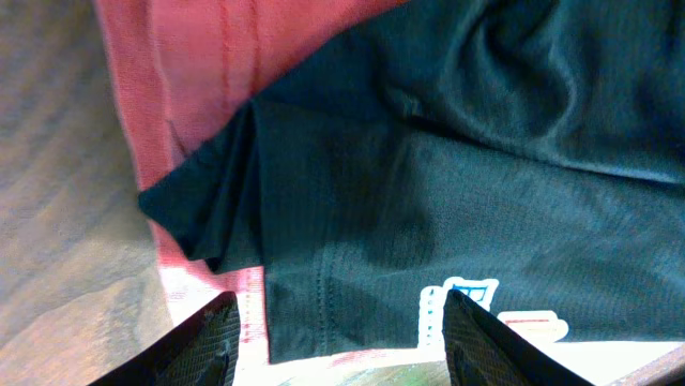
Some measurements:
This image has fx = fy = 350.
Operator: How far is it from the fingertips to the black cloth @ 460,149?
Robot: 5.5 cm, roughly.
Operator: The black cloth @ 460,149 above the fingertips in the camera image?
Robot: Yes.
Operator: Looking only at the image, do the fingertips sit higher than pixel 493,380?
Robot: Yes.
